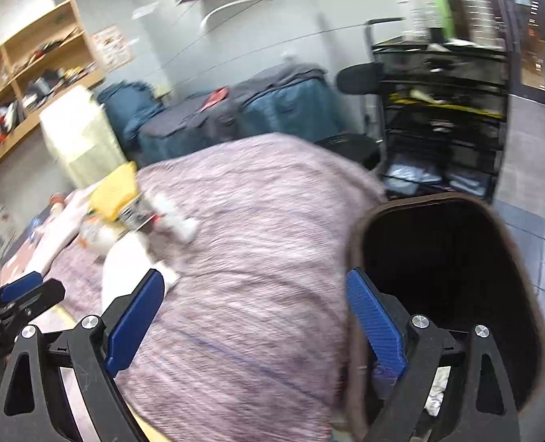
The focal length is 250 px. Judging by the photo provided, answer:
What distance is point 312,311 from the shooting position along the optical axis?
0.195 metres

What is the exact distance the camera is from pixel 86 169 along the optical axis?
1.260 metres

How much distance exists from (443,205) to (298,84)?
0.824m

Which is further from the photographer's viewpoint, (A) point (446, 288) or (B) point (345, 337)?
(A) point (446, 288)

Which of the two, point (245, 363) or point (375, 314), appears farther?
point (245, 363)

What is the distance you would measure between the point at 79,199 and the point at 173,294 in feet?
2.302

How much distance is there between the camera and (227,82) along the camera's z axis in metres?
1.715

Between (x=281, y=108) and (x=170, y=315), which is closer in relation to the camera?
(x=170, y=315)

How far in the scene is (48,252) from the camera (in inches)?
18.37

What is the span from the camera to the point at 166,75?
2.395m

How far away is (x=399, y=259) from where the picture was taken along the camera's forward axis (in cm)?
33.4

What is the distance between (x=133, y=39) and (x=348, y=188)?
10.368 ft

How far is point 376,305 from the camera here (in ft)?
0.280

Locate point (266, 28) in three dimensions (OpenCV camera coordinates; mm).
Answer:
(-18, -1105, 1106)

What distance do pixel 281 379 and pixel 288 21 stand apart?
1.423 m

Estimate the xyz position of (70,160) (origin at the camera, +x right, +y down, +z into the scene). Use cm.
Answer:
(-129.7, -37.1, 116.7)

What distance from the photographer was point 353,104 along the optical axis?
1099mm

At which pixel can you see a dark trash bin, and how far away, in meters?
(451, 287), 0.334 meters
